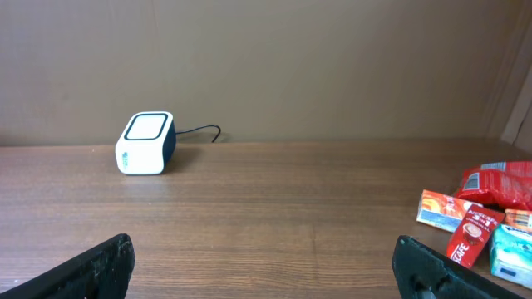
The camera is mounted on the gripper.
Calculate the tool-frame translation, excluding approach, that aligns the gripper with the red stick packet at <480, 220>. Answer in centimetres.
right: 26.6 cm, then down: 14.5 cm
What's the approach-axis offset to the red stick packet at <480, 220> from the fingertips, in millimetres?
about 192 mm
